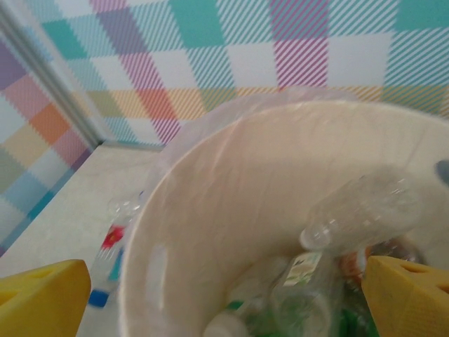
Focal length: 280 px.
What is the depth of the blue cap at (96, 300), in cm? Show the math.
Real size ≈ 2.7 cm
Edges: (95, 306), (100, 290)
Size in the image = √((100 - 95)² + (306 - 290)²) = 17 px
Distance = focal length × real size / size in the image = 280 × 2.7 / 17 = 44.5 cm
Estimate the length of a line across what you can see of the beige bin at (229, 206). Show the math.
Real size ≈ 25.1 cm
Edges: (122, 278), (421, 113)
Size in the image = √((421 - 122)² + (278 - 113)²) = 342 px
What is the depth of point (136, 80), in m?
0.644
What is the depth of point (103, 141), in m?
0.889
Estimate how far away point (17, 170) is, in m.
0.696
